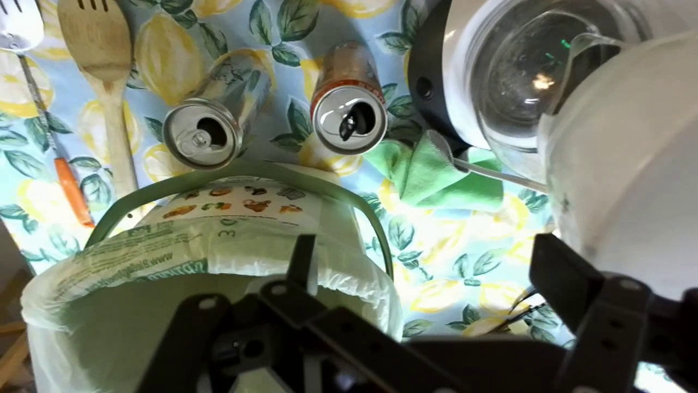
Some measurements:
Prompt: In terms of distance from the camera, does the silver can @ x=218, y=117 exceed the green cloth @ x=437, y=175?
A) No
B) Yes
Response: A)

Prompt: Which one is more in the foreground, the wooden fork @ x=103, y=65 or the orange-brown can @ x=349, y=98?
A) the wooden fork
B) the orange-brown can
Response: B)

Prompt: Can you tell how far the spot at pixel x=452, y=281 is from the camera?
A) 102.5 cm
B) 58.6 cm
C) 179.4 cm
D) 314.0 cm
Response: B)

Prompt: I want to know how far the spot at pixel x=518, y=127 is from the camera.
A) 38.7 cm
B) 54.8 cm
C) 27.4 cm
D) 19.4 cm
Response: A)

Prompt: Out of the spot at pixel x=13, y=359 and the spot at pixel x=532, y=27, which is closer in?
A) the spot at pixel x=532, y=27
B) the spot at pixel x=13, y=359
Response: A)

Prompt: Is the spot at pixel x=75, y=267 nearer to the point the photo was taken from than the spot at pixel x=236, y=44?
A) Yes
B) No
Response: A)

